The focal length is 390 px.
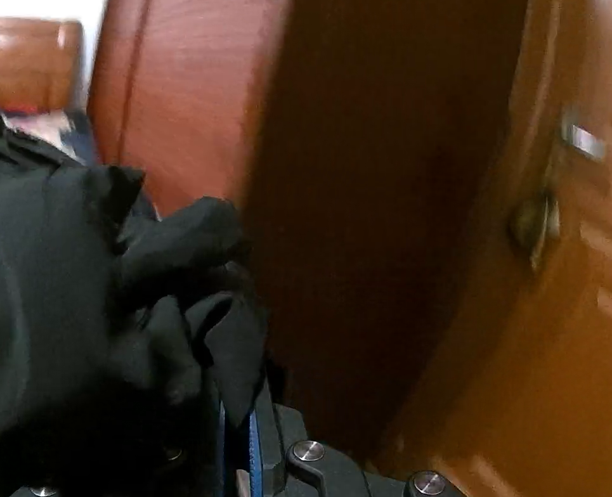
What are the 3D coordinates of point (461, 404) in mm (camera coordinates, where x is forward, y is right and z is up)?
(808, 375, -349)

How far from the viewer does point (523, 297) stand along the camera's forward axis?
2.355ft

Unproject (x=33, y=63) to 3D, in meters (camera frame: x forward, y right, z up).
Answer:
(1.425, -1.281, 0.962)

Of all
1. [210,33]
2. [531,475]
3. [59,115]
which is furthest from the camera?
[59,115]

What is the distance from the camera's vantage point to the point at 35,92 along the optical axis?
1.471m

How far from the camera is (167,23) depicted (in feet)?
2.377

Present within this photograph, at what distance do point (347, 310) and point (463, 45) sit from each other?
501 mm

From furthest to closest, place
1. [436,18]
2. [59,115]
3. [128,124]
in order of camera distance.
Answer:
[59,115] → [128,124] → [436,18]

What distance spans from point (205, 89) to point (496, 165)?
23.40 inches

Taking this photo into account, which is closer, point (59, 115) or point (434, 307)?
point (434, 307)

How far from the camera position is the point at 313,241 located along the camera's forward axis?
1.811ft

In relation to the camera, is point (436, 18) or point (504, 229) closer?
point (436, 18)

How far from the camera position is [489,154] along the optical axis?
734 mm

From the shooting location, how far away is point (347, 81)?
0.460 m

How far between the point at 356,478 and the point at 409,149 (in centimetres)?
56.6

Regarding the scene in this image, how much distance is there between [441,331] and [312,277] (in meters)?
0.448

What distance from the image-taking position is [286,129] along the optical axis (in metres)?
0.447

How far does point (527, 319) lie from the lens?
708mm

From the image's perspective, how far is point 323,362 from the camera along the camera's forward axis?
2.303ft

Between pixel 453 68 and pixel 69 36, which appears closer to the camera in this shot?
pixel 453 68

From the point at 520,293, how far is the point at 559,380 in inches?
7.85

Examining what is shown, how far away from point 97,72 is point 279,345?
1453mm

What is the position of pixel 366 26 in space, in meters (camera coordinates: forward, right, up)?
(0.437, 0.088, 0.279)
